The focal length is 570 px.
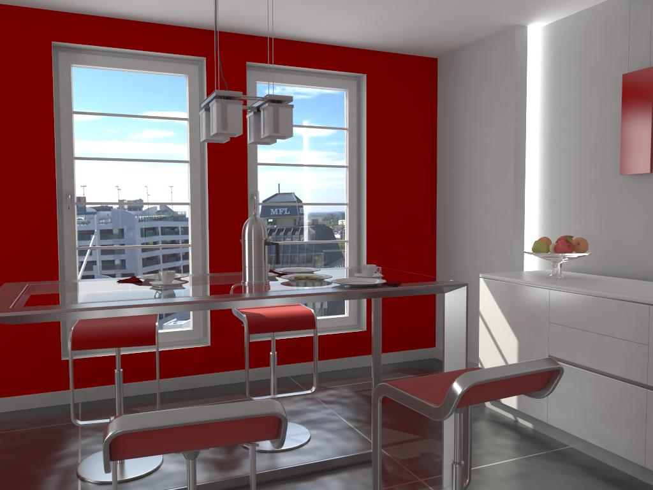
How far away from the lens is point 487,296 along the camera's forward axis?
3617 millimetres

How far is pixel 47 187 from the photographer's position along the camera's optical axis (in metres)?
3.72

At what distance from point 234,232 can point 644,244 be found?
2717 millimetres

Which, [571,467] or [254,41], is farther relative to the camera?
[254,41]

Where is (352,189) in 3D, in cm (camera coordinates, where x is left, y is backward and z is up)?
(-22, -471, 46)

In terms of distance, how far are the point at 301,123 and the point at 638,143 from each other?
7.83 ft

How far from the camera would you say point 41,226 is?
371 cm

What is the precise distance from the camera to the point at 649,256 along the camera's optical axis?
332 cm

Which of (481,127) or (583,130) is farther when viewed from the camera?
(481,127)

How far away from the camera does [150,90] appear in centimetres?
406

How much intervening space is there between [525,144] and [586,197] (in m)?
0.61

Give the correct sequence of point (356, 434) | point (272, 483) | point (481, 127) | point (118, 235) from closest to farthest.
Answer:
point (272, 483), point (356, 434), point (118, 235), point (481, 127)

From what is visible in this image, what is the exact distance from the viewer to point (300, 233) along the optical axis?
15.0 ft

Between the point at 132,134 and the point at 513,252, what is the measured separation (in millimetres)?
2859

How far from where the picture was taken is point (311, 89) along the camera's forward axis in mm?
4545

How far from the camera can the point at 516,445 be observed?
123 inches

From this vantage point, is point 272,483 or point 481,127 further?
point 481,127

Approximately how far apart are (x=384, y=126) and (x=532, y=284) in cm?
200

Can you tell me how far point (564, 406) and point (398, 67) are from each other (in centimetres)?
295

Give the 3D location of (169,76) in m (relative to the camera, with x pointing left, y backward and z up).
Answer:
(1.14, -4.10, 1.22)

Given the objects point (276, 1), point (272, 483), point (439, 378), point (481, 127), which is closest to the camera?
point (439, 378)

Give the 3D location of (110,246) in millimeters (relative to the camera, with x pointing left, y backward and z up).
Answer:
(1527, -4000, -11)

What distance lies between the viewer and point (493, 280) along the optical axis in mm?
3562
